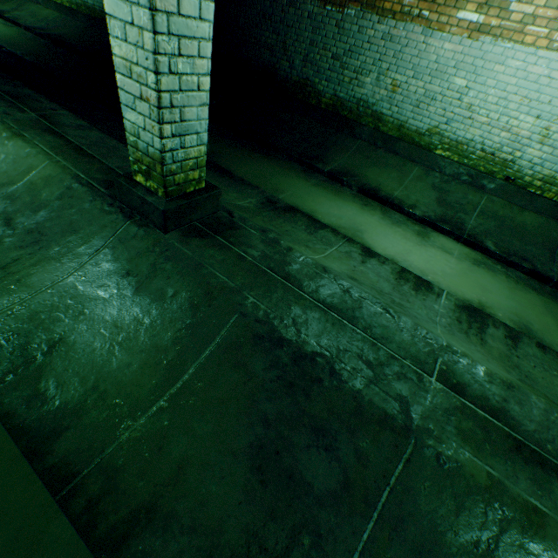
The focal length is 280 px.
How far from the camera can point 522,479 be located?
146 centimetres

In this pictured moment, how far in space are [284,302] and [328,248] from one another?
1368mm

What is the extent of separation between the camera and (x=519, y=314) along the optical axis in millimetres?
3322

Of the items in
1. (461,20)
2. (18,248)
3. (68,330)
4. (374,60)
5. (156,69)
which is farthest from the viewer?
(374,60)

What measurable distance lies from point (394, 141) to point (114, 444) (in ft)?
20.1

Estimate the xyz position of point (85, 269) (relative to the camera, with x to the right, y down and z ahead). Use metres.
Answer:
(-1.48, -0.07, 2.13)

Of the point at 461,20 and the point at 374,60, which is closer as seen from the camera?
the point at 461,20

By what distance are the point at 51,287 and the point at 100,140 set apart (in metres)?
2.08

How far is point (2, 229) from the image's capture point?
233 cm

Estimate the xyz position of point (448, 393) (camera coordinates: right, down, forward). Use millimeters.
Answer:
(1058, 715, 1740)

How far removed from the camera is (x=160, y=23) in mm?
1525

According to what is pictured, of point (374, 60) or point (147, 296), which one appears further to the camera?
point (374, 60)

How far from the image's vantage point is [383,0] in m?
4.61

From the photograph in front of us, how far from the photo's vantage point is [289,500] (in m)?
1.42

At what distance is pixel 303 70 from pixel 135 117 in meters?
5.29

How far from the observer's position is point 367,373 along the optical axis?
1.72 meters

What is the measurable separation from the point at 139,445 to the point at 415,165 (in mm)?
5881

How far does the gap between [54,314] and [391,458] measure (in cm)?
229

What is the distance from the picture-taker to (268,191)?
13.9 feet

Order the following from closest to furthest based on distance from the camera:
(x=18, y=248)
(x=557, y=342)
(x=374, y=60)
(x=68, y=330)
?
(x=68, y=330) → (x=18, y=248) → (x=557, y=342) → (x=374, y=60)

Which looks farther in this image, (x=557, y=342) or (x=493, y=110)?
(x=493, y=110)

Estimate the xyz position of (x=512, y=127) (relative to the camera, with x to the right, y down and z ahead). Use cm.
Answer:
(372, -241, 445)

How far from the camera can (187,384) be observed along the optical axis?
1711 mm
